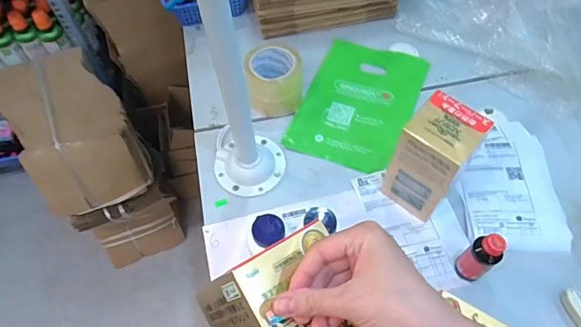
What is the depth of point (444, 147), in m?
0.629
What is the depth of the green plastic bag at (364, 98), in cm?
85.5
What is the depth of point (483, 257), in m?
0.614
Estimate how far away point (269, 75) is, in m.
0.772
